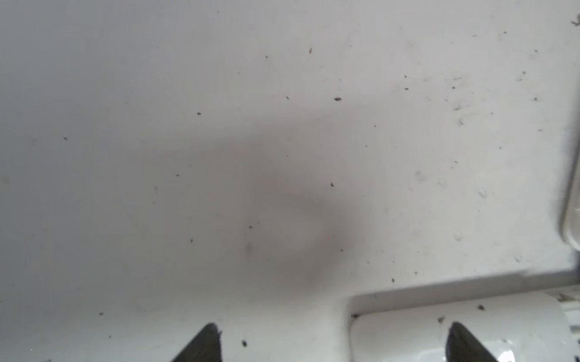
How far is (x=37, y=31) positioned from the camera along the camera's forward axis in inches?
6.62

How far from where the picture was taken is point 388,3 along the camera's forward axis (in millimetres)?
148

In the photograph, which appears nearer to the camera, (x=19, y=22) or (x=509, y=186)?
(x=509, y=186)

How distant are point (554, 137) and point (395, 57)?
91mm

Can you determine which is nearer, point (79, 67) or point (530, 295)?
point (530, 295)

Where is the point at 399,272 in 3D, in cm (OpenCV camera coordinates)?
(5.4, 4.1, 13.9)

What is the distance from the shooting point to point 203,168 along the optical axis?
0.503ft

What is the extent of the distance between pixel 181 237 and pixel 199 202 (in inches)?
0.69

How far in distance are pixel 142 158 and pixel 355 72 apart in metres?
0.114

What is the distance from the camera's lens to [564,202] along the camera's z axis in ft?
0.432

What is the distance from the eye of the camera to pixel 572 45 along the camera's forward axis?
136 mm

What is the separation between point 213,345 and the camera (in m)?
0.096

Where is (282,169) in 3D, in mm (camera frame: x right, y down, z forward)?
(-3, -6, 149)

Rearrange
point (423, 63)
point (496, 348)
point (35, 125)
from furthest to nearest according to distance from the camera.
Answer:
1. point (35, 125)
2. point (423, 63)
3. point (496, 348)

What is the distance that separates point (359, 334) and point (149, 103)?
0.147m

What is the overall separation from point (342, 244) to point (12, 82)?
181 mm

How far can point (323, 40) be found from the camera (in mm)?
151

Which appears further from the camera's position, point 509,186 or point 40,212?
point 40,212

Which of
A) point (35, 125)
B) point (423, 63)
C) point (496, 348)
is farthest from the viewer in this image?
point (35, 125)

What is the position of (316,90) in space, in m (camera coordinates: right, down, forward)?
(0.014, -0.043, 0.149)

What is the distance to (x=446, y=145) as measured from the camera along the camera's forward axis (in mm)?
139

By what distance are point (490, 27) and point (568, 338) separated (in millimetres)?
145

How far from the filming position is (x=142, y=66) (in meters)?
0.161
